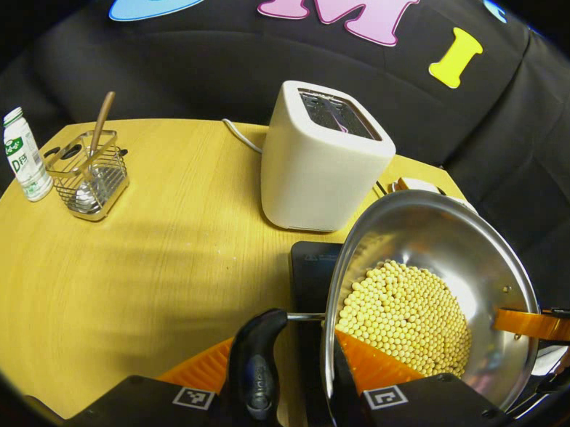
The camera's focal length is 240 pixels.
Query: Work out how far the worktop near (130, 268) is from the camera's viewpoint. Use centimeters.
Result: Roughly 23.1 centimetres
